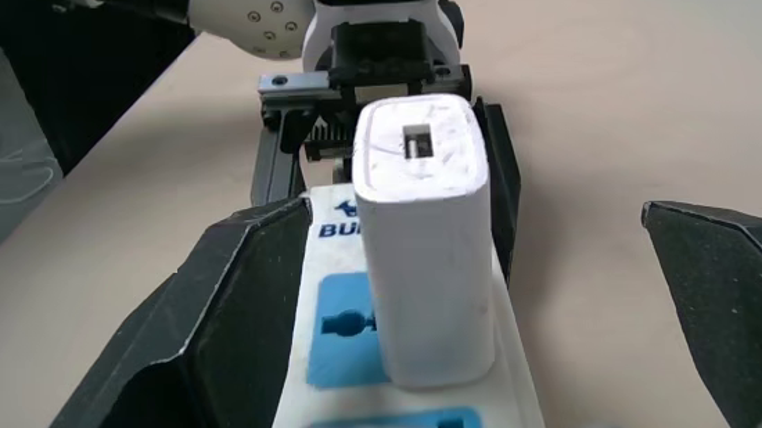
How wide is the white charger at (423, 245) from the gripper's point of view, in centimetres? 2.4cm
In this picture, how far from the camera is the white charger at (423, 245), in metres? 0.103m
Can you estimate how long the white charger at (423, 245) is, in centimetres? 6.3cm
